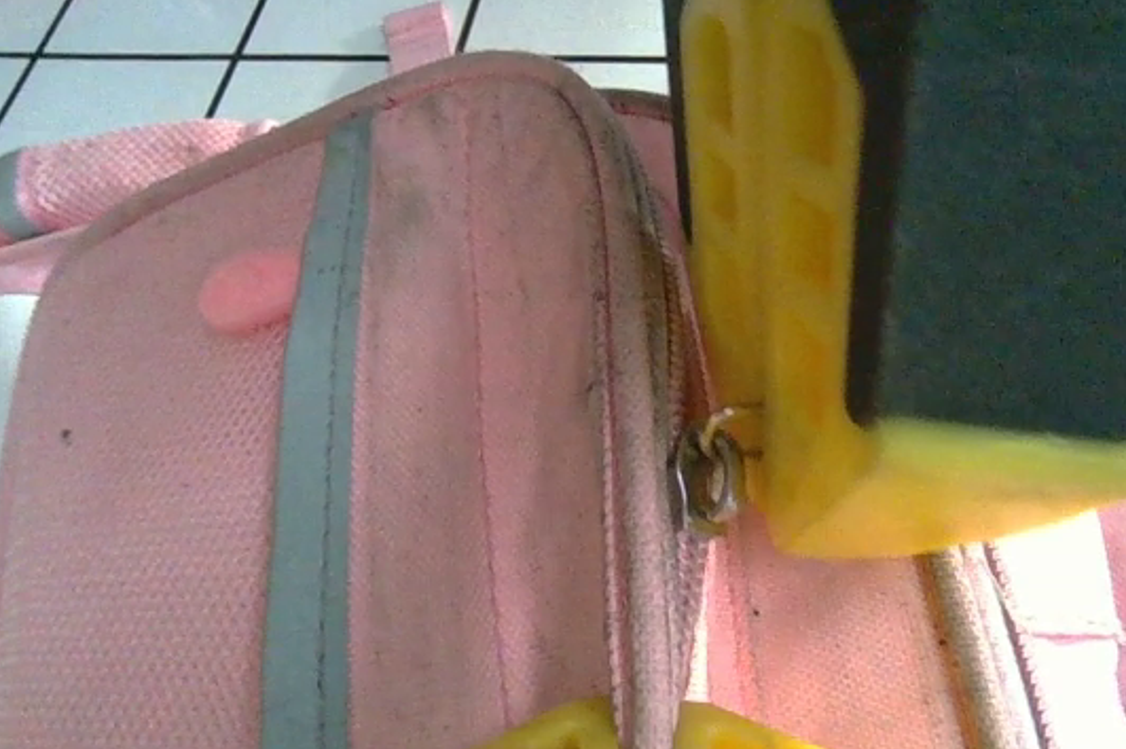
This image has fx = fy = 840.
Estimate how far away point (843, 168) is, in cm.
6.2
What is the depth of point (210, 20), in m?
0.367
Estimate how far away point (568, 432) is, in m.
0.105
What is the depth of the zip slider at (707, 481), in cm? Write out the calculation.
Actual size ≈ 1.4 cm
Endpoints: (694, 529), (729, 409)
Apparent size = √((729 − 694)² + (529 − 409)²) = 125 px
Depth = focal length × actual size / apparent size = 840 × 1.4 / 125 = 9.4 cm
